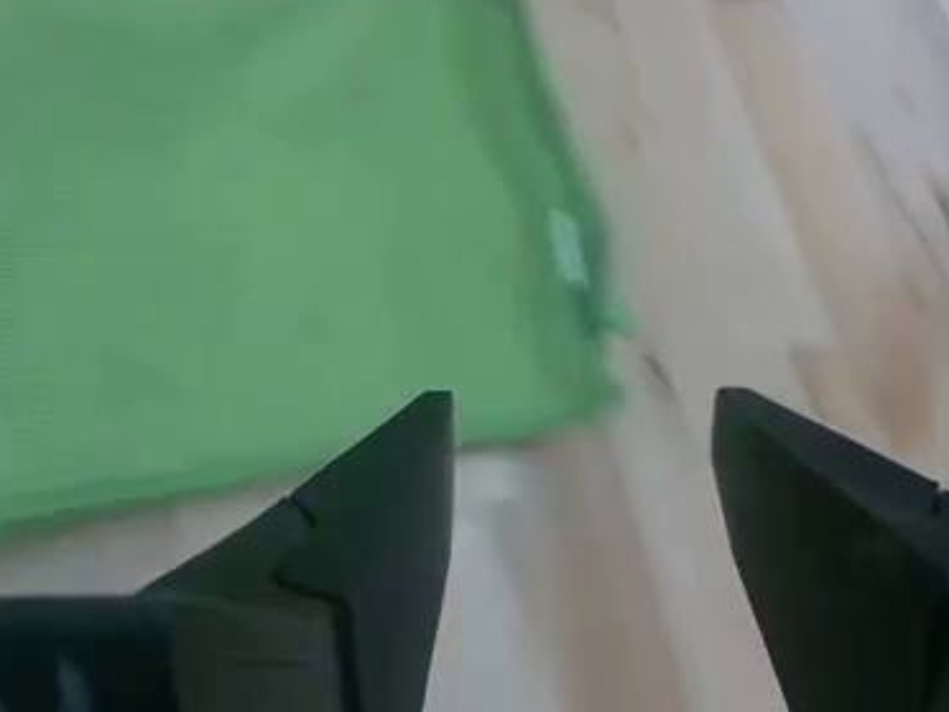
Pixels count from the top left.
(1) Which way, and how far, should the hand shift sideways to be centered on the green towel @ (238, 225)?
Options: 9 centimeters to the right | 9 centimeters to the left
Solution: 9 centimeters to the left
